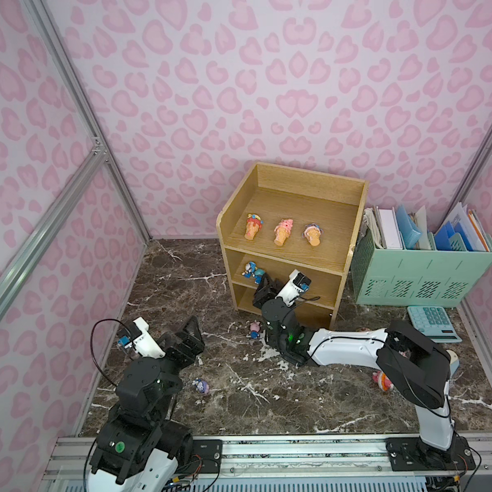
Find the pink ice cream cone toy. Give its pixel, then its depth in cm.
(281, 231), 75.7 cm
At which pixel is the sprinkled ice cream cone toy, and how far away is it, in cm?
(254, 223), 77.2 cm
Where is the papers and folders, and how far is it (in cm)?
(395, 228), 88.1 cm
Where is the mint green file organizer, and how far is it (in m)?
(382, 276), 0.909 m
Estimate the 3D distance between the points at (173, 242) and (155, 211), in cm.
13.6
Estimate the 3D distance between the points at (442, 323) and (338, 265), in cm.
47.5
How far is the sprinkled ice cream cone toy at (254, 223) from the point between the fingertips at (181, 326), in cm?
30.2
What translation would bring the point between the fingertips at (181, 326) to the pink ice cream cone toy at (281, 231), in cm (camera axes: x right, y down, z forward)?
23.1, -22.4, 5.0
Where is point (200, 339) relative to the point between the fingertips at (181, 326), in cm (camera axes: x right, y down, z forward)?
5.9, 1.3, -6.7
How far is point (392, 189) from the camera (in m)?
1.121
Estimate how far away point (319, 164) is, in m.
1.045
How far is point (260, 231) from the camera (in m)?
0.793
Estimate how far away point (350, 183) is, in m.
0.815
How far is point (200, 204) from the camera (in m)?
1.158
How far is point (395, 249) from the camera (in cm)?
82.6
